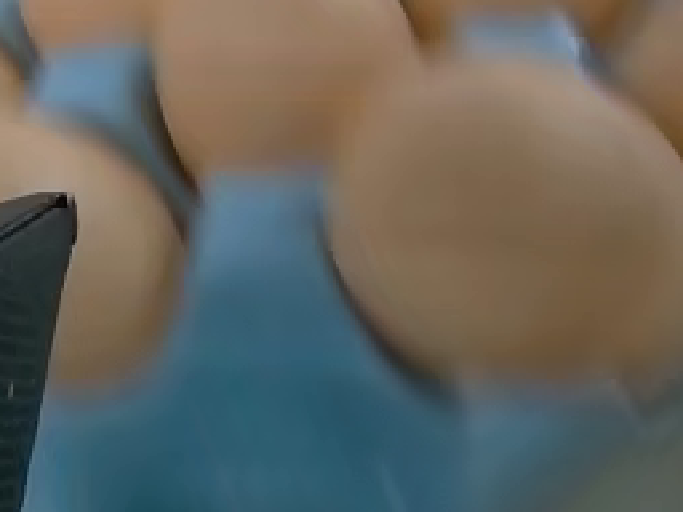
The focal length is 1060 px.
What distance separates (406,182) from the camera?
119 mm

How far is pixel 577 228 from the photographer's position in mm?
114

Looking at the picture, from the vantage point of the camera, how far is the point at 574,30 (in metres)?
0.166

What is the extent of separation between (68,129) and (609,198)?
0.242 feet

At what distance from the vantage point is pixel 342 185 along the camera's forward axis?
0.413 feet

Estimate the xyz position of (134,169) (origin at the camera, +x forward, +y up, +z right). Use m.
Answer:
(0.149, 0.012, -0.029)

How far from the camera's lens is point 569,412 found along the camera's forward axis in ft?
0.374

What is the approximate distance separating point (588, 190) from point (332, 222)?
31 millimetres

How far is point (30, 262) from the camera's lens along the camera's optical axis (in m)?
0.093

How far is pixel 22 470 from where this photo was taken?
9.1 centimetres

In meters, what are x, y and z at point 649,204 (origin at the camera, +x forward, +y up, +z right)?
(0.117, 0.006, 0.034)

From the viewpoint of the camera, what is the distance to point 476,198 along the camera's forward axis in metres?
0.116

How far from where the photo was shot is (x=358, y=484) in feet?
0.405

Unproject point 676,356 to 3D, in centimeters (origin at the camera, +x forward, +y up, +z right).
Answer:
(12.0, -1.1, 3.8)
